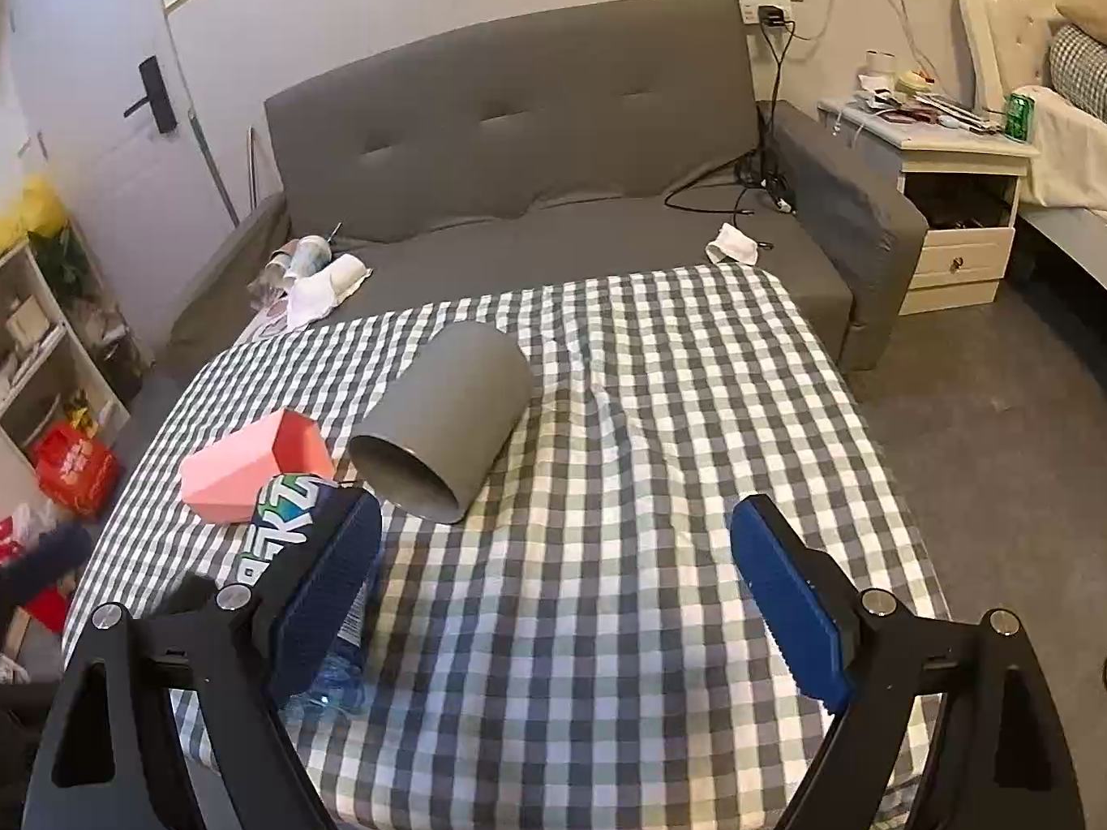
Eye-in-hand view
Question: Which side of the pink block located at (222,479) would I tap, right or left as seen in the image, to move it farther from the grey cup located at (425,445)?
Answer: Right

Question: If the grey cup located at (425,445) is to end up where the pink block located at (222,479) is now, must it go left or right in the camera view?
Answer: Left

